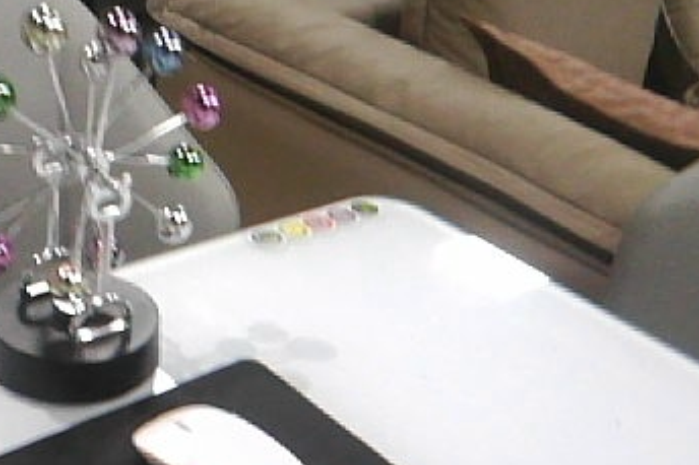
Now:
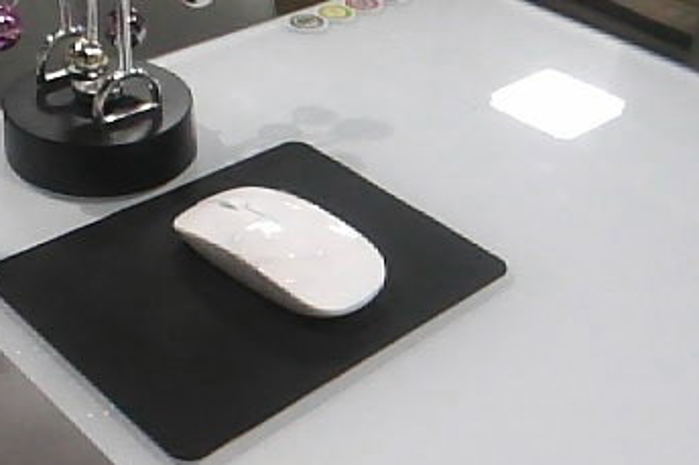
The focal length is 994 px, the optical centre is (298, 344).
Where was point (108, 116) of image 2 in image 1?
[83, 333]
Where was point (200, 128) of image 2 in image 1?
[164, 340]
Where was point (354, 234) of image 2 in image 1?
[295, 463]
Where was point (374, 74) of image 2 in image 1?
[324, 294]
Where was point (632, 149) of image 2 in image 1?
[548, 386]
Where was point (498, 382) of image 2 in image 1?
out of view
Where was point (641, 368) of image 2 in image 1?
out of view
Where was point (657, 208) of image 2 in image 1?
[566, 447]
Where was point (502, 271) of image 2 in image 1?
out of view
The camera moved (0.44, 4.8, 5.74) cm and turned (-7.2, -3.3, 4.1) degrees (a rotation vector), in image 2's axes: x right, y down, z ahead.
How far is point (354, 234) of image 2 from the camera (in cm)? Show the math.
Same point in image 1: (295, 463)
Lens distortion: small
With the camera's turn undone = (295, 463) rotated by (7.2, 3.3, -4.1) degrees = (356, 336)
Shift in y = 336 - 234 = 102 px
Pixels from centre = 336 - 344 = -8 px
Depth = (focal length * move down - pixels from centre * move ahead) / shift = (994 * 4.8 - (-8) * 5.74) / 102 = (4771.2 - (-45.92)) / 102 = 4817.12 / 102 = 47.2 cm
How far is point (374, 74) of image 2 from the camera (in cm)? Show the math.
Same point in image 1: (324, 294)
Lens distortion: small
With the camera's turn undone = (324, 294) rotated by (7.2, 3.3, -4.1) degrees = (374, 163)
Shift in y = 163 - 74 = 89 px
Pixels from centre = 163 - 344 = -181 px
Depth = (focal length * move down - pixels from centre * move ahead) / shift = (994 * 4.8 - (-181) * 5.74) / 89 = (4771.2 - (-1038.94)) / 89 = 5810.14 / 89 = 65.3 cm
